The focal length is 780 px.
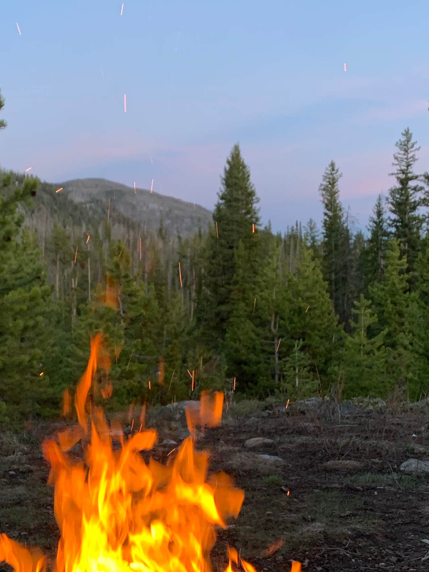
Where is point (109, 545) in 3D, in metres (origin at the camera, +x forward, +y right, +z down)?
(3.17, -0.44, 1.09)

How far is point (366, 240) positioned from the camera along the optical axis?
60.8 m

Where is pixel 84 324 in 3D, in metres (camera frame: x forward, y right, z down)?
(26.24, -4.41, 1.34)

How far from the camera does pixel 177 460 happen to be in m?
3.55

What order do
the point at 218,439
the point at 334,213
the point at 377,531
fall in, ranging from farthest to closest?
the point at 334,213
the point at 218,439
the point at 377,531

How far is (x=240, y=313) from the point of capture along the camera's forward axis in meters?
41.5

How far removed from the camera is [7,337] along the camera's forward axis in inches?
560

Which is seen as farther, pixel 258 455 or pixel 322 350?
pixel 322 350

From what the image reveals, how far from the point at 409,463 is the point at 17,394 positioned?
8397 mm

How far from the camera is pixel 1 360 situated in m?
13.1

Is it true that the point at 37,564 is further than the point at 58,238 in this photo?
No

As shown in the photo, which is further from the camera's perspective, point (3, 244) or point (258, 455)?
point (3, 244)

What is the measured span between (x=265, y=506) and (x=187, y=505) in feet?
14.9

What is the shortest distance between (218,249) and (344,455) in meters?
34.8

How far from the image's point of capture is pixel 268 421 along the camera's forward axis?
1443cm

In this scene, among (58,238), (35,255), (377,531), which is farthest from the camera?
(58,238)

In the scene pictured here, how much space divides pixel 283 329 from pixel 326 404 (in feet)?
67.0

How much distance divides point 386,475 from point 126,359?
730 inches

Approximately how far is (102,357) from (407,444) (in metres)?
13.7

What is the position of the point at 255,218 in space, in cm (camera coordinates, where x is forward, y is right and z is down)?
(4901, 249, -404)

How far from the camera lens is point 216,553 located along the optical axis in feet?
19.3

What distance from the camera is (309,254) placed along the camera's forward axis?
36.4 m

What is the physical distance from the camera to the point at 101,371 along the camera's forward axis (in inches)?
930
